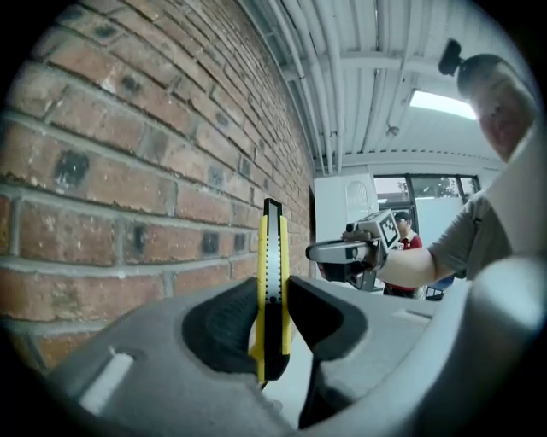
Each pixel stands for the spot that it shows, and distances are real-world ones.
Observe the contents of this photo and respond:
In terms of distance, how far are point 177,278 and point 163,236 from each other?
0.06m

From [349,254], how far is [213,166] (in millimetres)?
286

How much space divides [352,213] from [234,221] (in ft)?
3.74

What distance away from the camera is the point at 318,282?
0.263 ft

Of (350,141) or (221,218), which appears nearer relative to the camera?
(221,218)

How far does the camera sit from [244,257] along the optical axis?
0.28 meters

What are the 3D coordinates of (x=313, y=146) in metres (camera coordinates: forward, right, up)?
(2.046, 0.695, 1.248)

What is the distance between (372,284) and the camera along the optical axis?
0.20 meters

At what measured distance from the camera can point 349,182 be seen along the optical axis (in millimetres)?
1121

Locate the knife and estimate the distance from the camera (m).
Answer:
[273,247], 0.112 m

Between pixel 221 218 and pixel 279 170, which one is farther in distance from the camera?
pixel 279 170

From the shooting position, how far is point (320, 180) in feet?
4.09

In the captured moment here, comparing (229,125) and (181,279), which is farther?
(229,125)

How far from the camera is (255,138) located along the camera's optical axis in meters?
0.35

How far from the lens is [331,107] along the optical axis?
4.224 feet

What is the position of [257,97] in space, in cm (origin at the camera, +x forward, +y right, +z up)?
(35.4, -5.6, 42.0)

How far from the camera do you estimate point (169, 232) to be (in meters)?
0.14

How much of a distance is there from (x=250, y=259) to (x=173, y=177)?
0.795 ft
